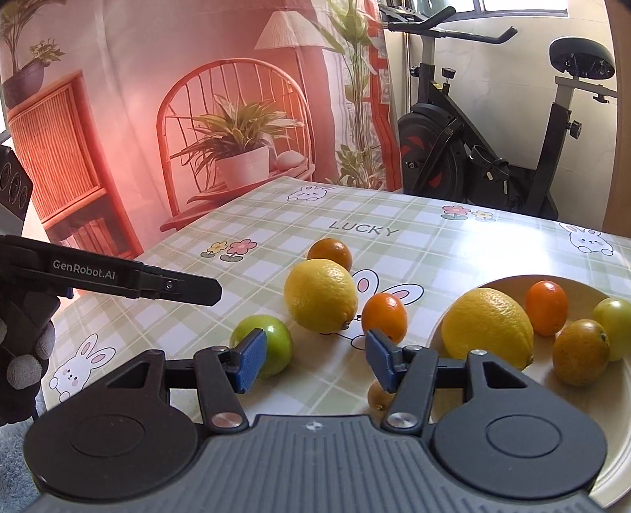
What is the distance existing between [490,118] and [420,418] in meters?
1.41

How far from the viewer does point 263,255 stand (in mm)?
361

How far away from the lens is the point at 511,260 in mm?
263

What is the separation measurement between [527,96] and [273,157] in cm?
104.6

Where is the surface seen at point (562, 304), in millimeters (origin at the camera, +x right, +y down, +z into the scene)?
(178, 33, 158)

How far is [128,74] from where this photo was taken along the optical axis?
1.522 ft

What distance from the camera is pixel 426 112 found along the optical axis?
3.373 feet

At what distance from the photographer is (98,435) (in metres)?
0.04

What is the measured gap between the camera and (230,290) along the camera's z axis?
30.8 cm

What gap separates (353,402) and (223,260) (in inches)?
9.91

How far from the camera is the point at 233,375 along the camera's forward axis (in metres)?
0.08

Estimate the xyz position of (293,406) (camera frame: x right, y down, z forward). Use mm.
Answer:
(-15, 99, 181)

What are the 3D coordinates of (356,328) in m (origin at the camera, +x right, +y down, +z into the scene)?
(0.033, 0.057, 0.233)

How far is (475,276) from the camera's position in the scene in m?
0.26

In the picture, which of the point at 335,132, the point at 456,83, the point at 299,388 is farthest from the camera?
the point at 456,83

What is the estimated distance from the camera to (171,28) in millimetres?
473

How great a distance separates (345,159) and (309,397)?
87.5 centimetres

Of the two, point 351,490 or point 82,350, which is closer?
point 351,490

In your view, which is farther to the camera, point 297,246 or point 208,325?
point 297,246

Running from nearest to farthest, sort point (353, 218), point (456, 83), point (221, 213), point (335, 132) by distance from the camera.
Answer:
point (353, 218)
point (221, 213)
point (335, 132)
point (456, 83)

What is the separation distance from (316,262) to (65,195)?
0.61 metres

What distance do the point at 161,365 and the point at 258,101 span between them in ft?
2.39

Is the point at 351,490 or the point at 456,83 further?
the point at 456,83
